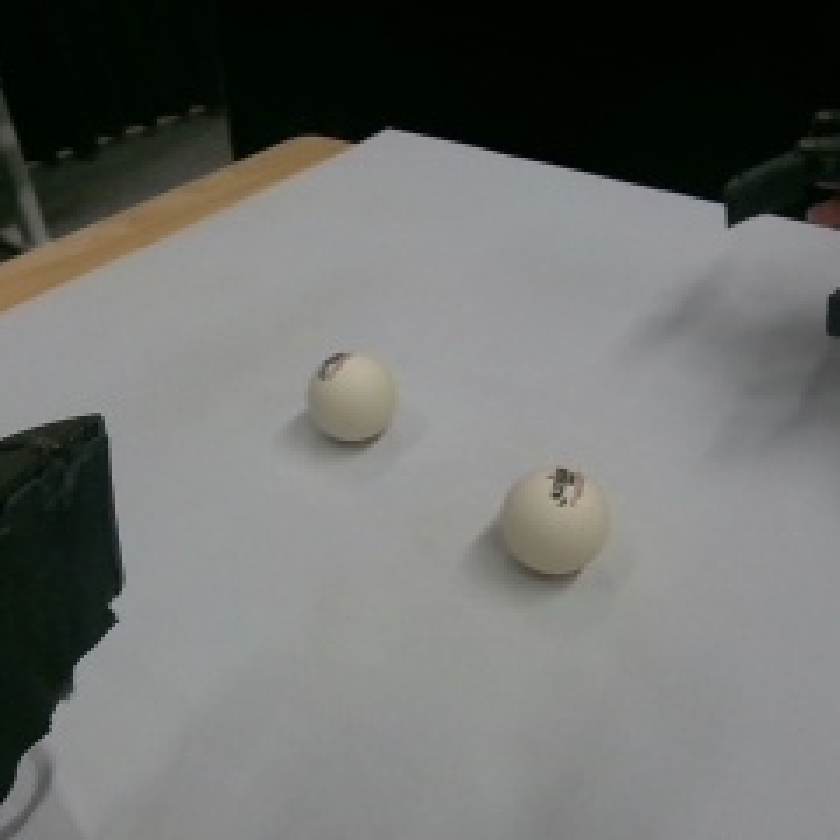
Estimate the white ping-pong ball near (558, 512)'s real width, not how big it looks in the image.
Answer: 3.8 centimetres
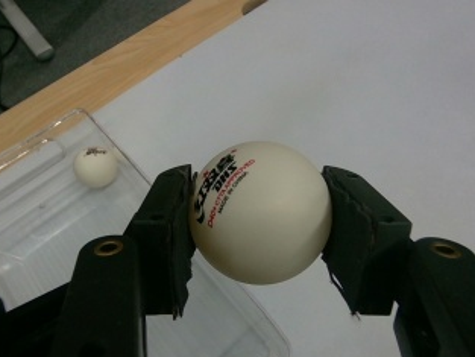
Estimate the white table tennis ball near (94, 161)'s real width, not how big it looks in the image.
Answer: 3.7 centimetres
